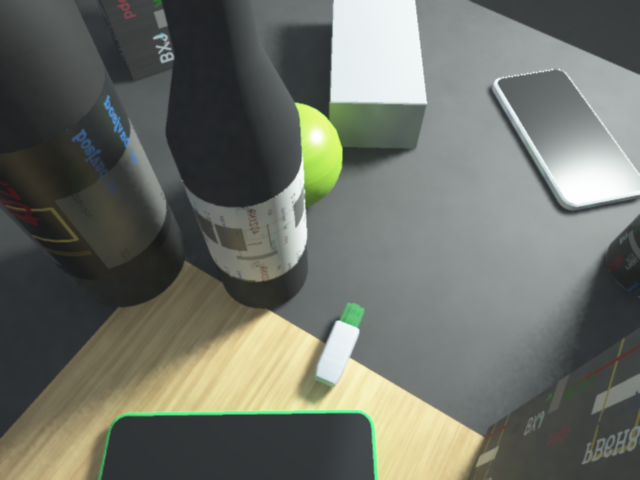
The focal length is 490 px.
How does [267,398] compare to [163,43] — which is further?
[163,43]

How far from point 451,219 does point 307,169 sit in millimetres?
119

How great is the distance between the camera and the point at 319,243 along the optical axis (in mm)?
349

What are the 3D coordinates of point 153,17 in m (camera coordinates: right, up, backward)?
(-0.137, 0.183, -0.401)

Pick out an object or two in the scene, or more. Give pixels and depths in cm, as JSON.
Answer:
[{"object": "box", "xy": [376, 74], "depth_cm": 37.0}]

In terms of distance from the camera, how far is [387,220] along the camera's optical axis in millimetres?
359

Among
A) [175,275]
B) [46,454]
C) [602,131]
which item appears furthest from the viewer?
[602,131]

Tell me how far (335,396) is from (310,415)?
0.069 feet

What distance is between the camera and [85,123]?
0.675ft

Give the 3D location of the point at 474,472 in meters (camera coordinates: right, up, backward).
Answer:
(0.082, -0.124, -0.259)

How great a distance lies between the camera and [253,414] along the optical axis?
0.277 metres

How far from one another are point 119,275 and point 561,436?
23.9 cm

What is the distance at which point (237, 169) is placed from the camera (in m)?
0.201

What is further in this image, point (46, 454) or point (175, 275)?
point (175, 275)

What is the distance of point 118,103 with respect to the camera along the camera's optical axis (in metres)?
0.231

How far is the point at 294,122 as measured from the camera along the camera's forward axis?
211mm

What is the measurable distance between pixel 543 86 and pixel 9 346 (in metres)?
0.453

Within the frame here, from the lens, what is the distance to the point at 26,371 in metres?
0.301
